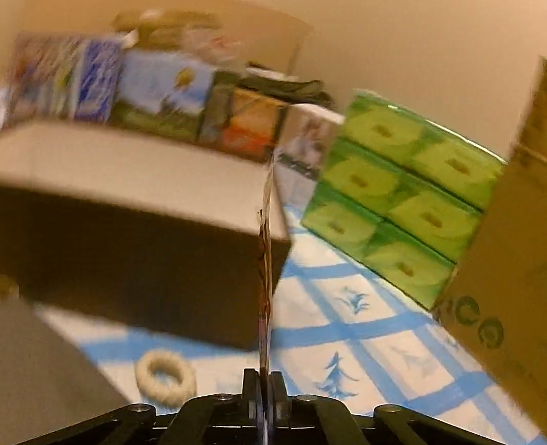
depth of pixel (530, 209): 388 mm
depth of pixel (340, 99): 1539 mm
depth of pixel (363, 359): 367 mm
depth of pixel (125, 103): 907 mm
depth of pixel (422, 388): 348 mm
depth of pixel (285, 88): 1516 mm
